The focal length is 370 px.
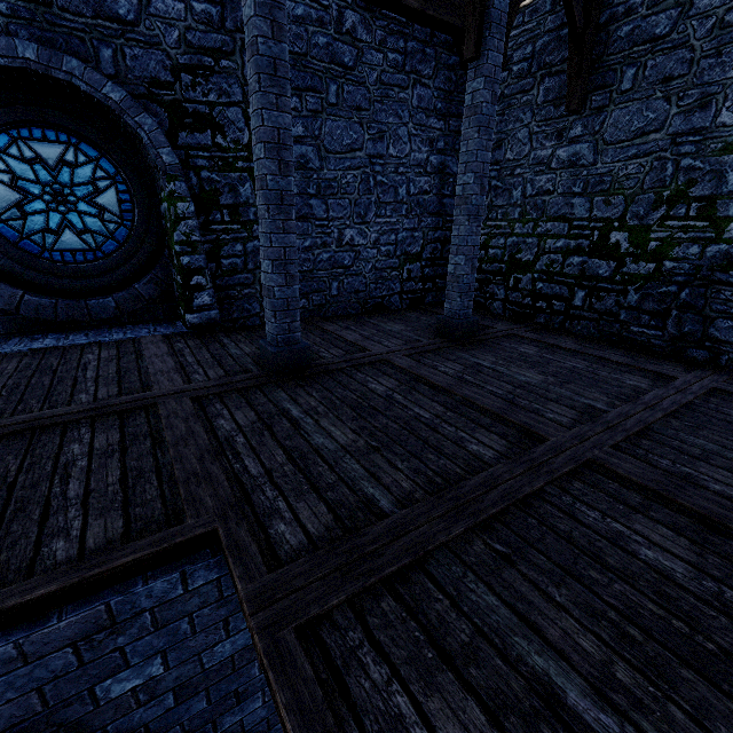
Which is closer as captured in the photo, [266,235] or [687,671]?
[687,671]

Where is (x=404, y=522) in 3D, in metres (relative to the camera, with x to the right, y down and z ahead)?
(0.25, 1.02, 2.39)

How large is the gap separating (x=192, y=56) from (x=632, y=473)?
25.4 ft

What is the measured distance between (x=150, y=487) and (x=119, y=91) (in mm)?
5661

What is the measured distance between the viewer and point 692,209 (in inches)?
217

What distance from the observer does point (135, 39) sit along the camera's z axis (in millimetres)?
5148

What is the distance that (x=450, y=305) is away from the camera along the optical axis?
6.48 meters

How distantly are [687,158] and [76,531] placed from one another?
8.42 metres

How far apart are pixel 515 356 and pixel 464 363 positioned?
3.21ft

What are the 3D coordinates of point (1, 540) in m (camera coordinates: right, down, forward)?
(-2.23, 1.06, 2.24)

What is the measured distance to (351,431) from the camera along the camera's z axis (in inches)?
139

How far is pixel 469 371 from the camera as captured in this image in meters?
5.11

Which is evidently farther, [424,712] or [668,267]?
[668,267]

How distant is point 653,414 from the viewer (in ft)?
12.9

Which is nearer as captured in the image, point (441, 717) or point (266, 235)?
point (441, 717)

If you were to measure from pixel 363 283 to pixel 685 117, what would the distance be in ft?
19.3

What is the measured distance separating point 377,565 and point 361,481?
0.79 metres

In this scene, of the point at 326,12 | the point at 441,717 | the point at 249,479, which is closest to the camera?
the point at 441,717

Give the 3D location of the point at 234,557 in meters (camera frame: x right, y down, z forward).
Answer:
(-0.76, 1.10, 2.12)

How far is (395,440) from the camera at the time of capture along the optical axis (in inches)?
134

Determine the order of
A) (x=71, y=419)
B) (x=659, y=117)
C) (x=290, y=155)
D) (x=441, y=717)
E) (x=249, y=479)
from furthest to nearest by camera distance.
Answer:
1. (x=659, y=117)
2. (x=290, y=155)
3. (x=71, y=419)
4. (x=249, y=479)
5. (x=441, y=717)

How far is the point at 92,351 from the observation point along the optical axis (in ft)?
18.3

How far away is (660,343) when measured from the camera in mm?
5996
